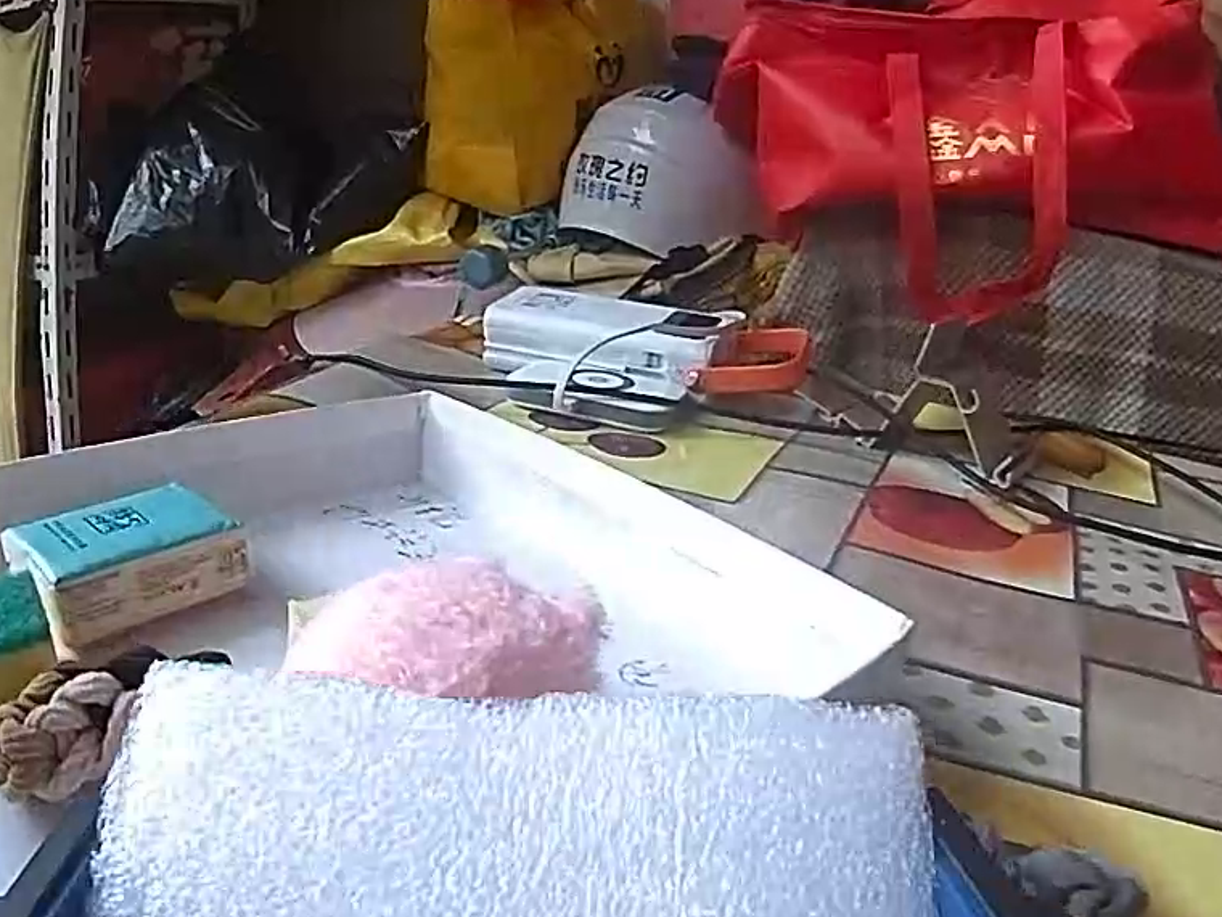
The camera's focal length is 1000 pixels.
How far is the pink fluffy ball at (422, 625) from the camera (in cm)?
22.2
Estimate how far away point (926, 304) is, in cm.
66.8
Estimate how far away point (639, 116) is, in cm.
85.4
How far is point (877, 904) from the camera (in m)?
0.092
